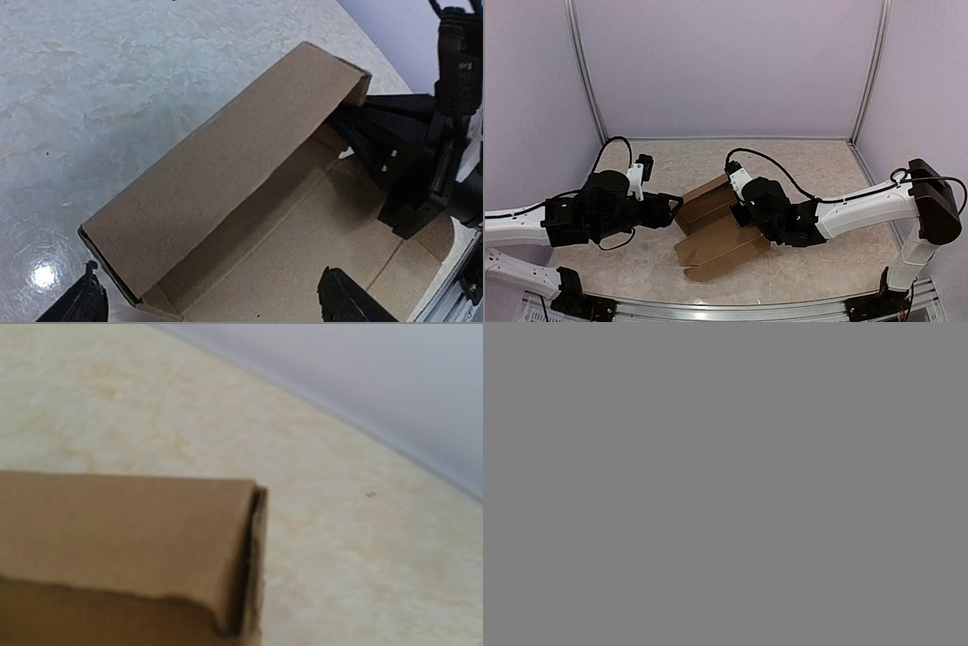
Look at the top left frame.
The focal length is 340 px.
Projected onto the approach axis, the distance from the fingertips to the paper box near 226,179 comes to 7 cm.
